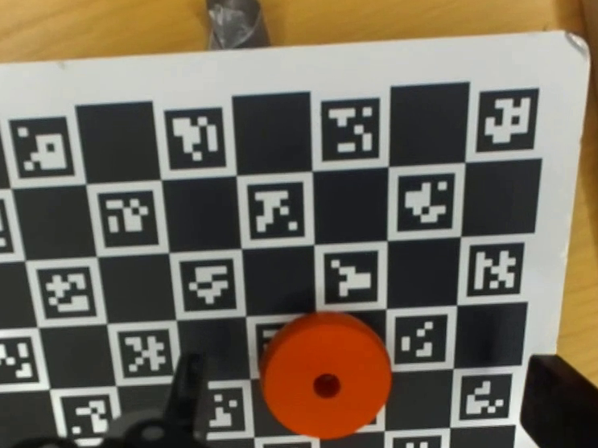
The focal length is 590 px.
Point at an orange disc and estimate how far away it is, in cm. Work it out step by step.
Position in the image: (323, 360)
Edge pixels: (261, 375), (390, 375)
Size in pixels = 390 - 261 = 129 px
Real size: about 3.6 cm
Distance from the camera = focal length * real size / size in pixels = 590 * 3.6 / 129 = 16.5 cm
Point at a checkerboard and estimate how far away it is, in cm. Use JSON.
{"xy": [30, 226], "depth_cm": 16.1}
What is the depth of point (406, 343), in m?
0.172
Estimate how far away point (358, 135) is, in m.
0.153
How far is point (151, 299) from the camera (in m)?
0.168
